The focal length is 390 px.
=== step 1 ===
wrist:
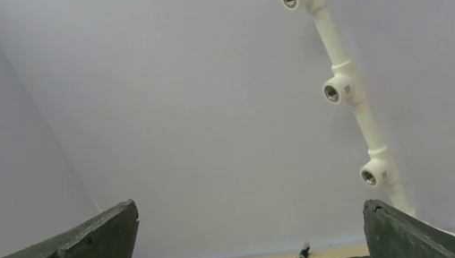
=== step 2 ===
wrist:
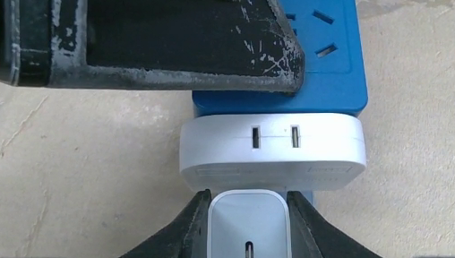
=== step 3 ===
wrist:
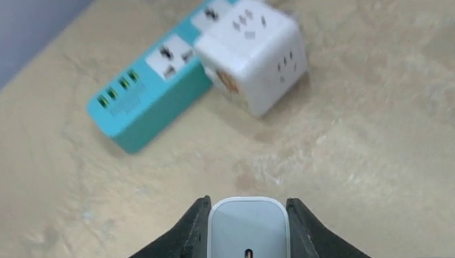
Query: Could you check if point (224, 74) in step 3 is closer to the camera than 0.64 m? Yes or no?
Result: yes
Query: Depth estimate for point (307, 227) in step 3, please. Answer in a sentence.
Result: The camera is 0.105 m from point (307, 227) in step 3.
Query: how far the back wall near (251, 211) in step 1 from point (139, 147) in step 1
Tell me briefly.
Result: Roughly 0.285 m.
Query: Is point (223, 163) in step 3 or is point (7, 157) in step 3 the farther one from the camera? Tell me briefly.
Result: Point (7, 157) in step 3.
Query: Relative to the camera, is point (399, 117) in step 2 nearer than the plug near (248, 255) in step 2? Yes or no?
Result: no
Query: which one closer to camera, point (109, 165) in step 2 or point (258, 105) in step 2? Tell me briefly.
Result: Closer: point (258, 105) in step 2
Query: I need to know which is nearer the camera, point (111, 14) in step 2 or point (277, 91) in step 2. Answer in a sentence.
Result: Point (111, 14) in step 2 is closer.
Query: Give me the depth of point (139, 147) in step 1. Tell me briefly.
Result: Depth: 0.877 m.
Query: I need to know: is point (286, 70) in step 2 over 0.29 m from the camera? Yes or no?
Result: no
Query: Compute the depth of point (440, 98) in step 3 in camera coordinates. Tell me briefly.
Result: Roughly 0.260 m from the viewpoint.
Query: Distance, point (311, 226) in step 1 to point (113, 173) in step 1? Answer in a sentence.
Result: The distance is about 0.482 m.
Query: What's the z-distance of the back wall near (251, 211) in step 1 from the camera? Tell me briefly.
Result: 0.806 m, roughly.
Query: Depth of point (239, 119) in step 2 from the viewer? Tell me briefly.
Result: Close to 0.122 m.
